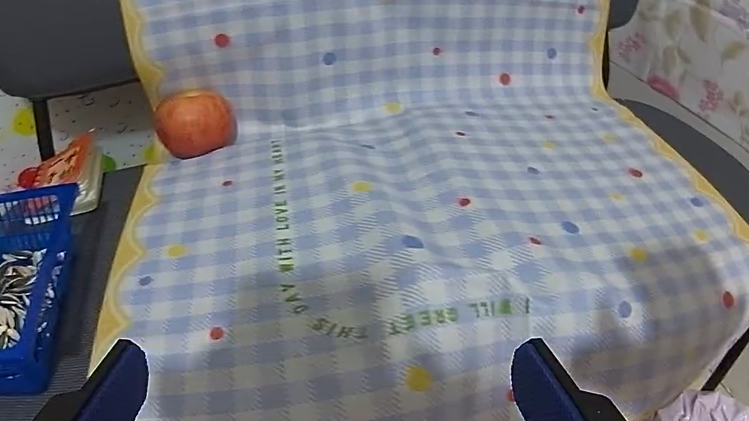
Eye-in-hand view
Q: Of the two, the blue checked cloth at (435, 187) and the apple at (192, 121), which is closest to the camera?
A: the blue checked cloth
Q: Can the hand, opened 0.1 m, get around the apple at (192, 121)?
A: yes
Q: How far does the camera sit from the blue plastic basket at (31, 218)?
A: approx. 0.333 m
